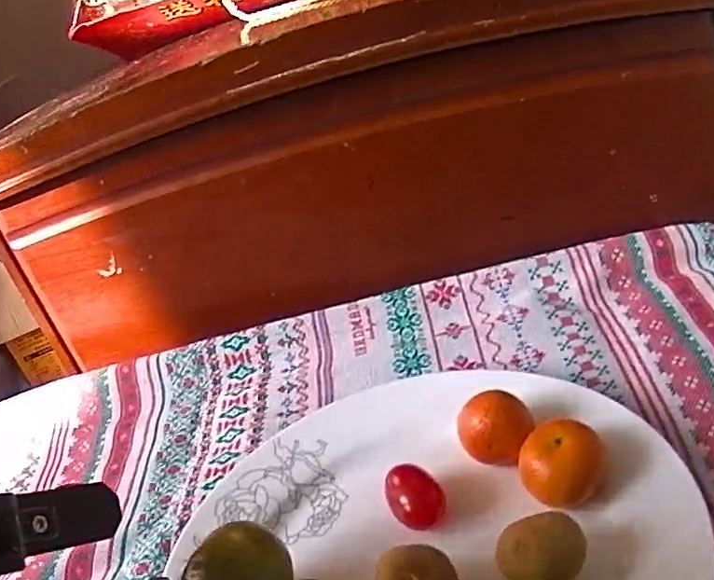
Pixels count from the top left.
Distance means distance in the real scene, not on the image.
The distance separating the spot at (301,458) and the spot at (34,365) is roughly 0.409 metres.
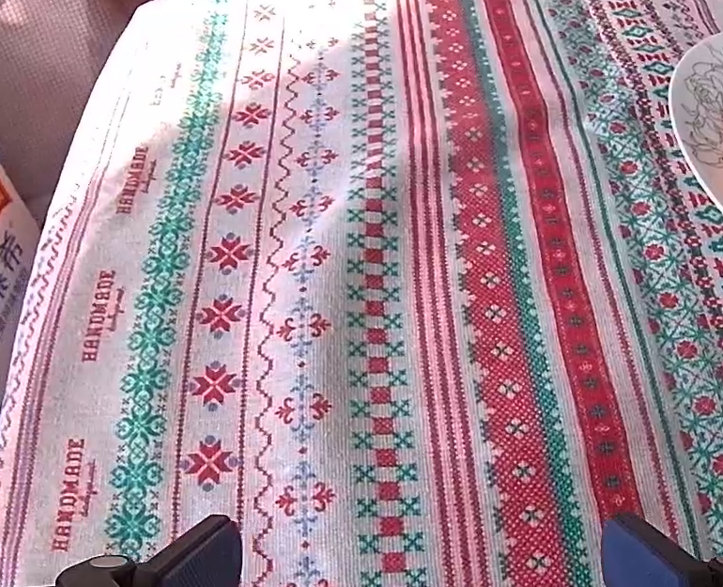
The distance separating the spot at (274,532) and the spot at (438,5) is roughly 0.282 metres.
